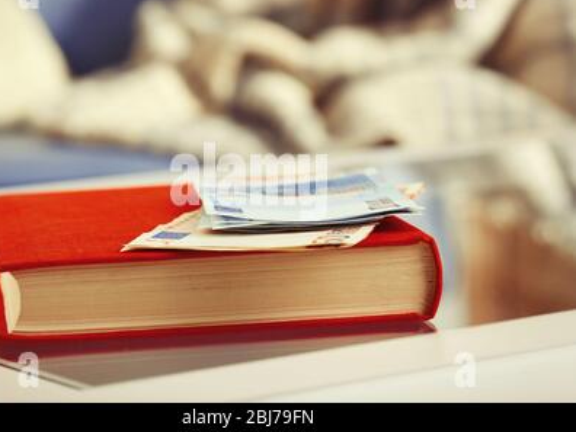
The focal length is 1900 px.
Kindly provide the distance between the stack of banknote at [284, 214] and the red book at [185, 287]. Approximately 2.5 in.
